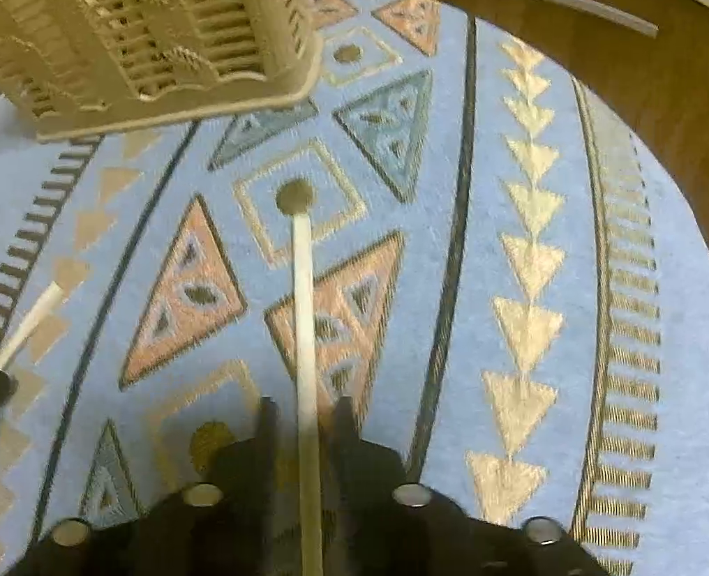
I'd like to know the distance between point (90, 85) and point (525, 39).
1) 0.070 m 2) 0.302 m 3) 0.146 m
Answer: 2) 0.302 m
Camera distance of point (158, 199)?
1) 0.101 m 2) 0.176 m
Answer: 2) 0.176 m
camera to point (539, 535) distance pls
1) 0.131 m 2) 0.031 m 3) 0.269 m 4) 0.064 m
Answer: 4) 0.064 m
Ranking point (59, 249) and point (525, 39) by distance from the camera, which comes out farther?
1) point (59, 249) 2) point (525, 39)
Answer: 2) point (525, 39)
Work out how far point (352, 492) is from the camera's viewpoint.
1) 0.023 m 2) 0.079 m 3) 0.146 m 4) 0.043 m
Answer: 2) 0.079 m
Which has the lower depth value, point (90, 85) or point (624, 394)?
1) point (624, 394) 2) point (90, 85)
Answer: 1) point (624, 394)
